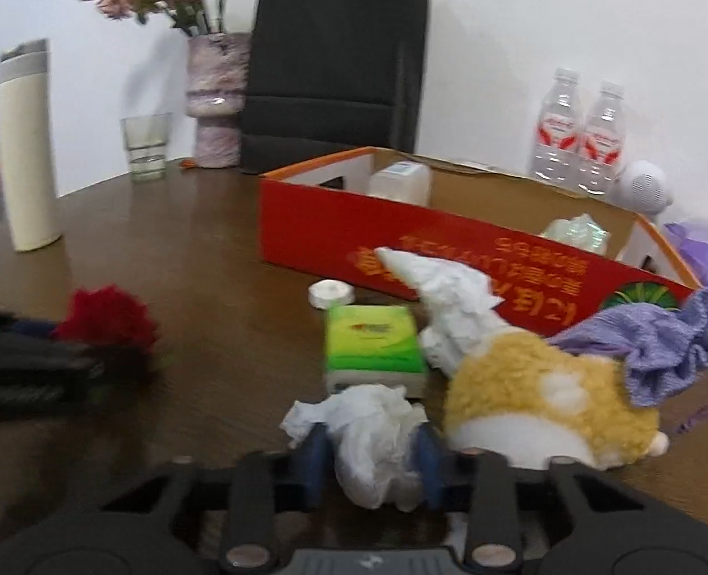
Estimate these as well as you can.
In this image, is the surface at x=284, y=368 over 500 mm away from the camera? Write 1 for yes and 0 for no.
0

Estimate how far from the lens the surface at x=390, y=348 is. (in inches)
Somewhere near 8.2 in.

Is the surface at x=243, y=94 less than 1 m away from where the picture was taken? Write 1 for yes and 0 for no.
1

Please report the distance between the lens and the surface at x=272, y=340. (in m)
I'd estimate 0.242 m.

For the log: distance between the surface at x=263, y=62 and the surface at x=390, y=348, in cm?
It comes to 53.2 cm.

